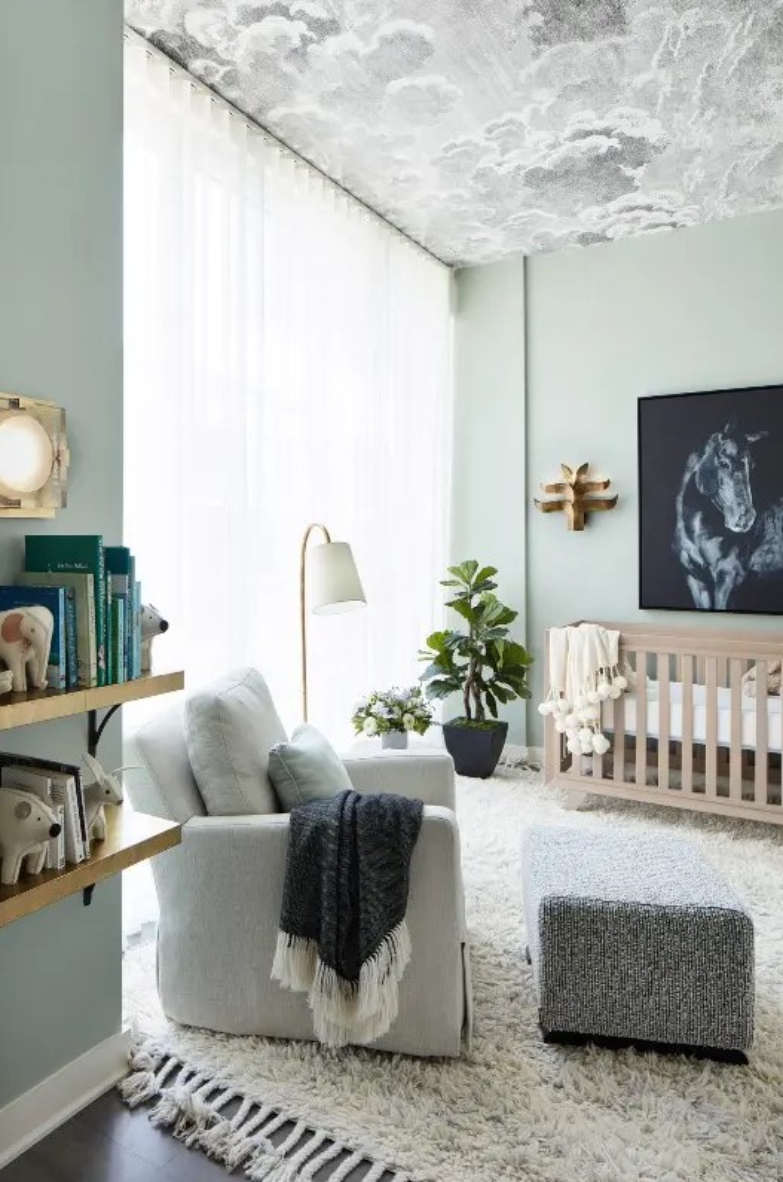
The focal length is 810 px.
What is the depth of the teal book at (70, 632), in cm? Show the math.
Edges: (70, 587), (72, 689)
Physical size ≈ 19.0 cm
Size in pixels = √((72 - 70)² + (689 - 587)²) = 102 px
Depth = focal length · physical size / size in pixels = 810 · 19.0 / 102 = 150.9 cm
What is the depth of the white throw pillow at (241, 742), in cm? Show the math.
Edges: (235, 672), (235, 816)
Physical size ≈ 34.5 cm
Size in pixels = 816 - 672 = 144 px
Depth = focal length · physical size / size in pixels = 810 · 34.5 / 144 = 194.1 cm
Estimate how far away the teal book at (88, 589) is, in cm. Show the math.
Edges: (71, 535), (70, 686)
Physical size ≈ 29.0 cm
Size in pixels = √((71 - 70)² + (686 - 535)²) = 151 px
Depth = focal length · physical size / size in pixels = 810 · 29.0 / 151 = 155.6 cm
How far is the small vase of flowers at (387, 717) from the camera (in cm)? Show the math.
Edges: (351, 717), (432, 717)
Physical size ≈ 29.1 cm
Size in pixels = 432 - 351 = 81 px
Depth = focal length · physical size / size in pixels = 810 · 29.1 / 81 = 291.0 cm
